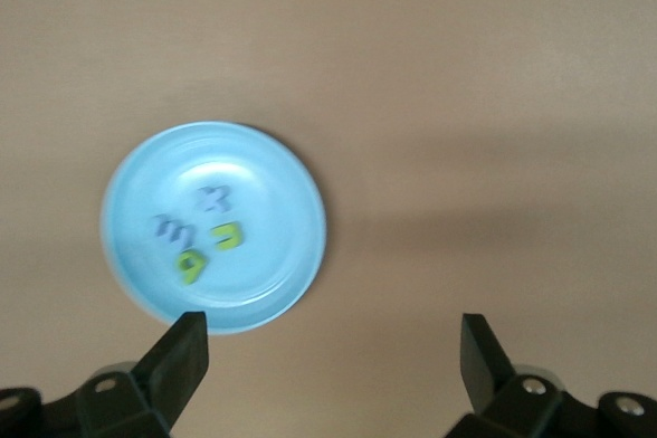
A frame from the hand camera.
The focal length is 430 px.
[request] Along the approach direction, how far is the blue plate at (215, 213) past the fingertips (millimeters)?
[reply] 248 mm forward.
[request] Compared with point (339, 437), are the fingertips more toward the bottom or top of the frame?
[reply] The fingertips are nearer the top of the frame than point (339, 437).
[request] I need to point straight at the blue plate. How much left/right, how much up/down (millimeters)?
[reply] Correction is 129 mm left and 3 mm up.
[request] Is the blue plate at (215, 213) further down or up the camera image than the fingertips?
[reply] The blue plate at (215, 213) is further up in the camera image.
